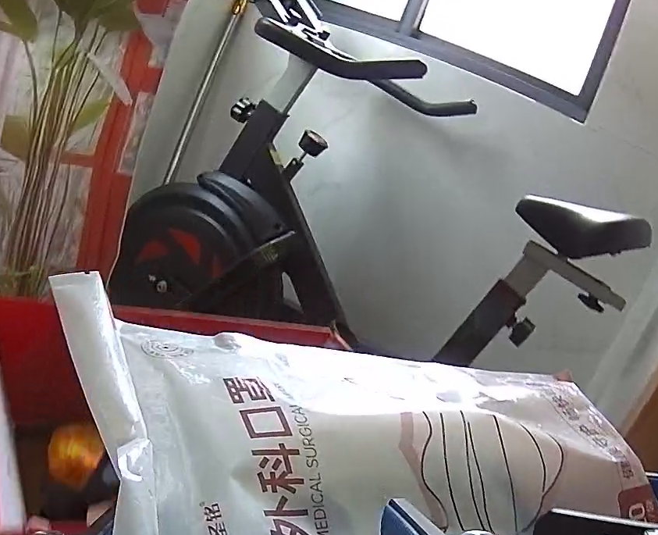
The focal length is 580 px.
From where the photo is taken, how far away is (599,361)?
119.1cm

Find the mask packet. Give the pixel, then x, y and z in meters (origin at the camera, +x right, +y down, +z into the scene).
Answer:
(353, 461), at (0.008, 0.057, 0.168)

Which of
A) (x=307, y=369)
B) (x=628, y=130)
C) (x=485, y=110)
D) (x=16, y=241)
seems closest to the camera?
(x=307, y=369)

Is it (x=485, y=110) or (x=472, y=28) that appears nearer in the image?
(x=485, y=110)

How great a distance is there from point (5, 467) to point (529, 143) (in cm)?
119.1

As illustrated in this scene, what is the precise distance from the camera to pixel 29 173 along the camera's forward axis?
0.778 m

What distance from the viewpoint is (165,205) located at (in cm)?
126.9

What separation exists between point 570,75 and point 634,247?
65.5cm

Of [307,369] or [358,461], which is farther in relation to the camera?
[307,369]

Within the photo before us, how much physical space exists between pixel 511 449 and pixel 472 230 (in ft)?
3.640

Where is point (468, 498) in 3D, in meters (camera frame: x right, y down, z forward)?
(0.049, 0.077, 0.184)

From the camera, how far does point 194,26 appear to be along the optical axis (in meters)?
1.383

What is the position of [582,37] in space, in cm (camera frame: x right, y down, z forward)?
(63.5, -59.3, 128.2)

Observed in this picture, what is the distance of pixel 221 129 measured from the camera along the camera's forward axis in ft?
4.880

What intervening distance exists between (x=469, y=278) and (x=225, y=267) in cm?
53.3

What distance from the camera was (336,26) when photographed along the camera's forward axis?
1392 millimetres

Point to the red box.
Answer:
(1, 420)

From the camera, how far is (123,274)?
1.326 meters

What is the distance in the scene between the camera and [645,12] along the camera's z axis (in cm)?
108.3
